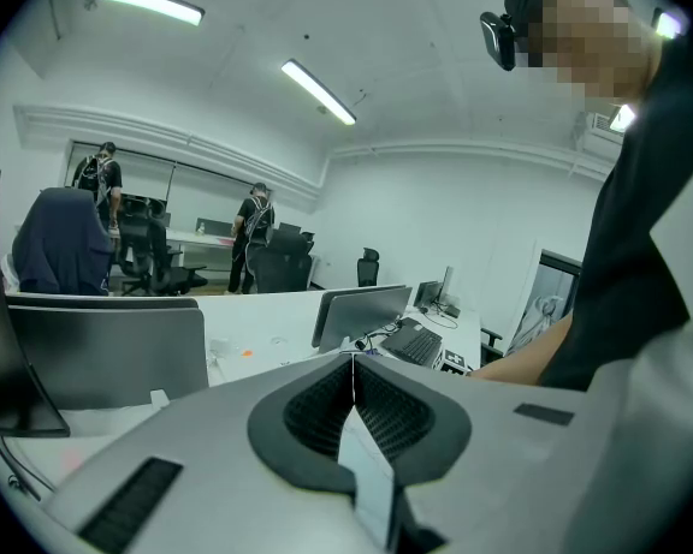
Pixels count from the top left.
**Question:** For this image, determine the depth of the point at (x=252, y=127).
**Answer:** 2.39 m

**Question:** For this image, determine the depth of the point at (x=349, y=132).
**Answer:** 3.00 m

**Question:** For this image, determine the depth of the point at (x=386, y=149).
**Answer:** 2.59 m

**Question:** For this image, determine the depth of the point at (x=321, y=286).
**Answer:** 3.85 m

**Question:** For this image, determine the depth of the point at (x=256, y=130).
**Answer:** 2.46 m

**Question:** For this image, determine the depth of the point at (x=264, y=162).
**Answer:** 2.35 m

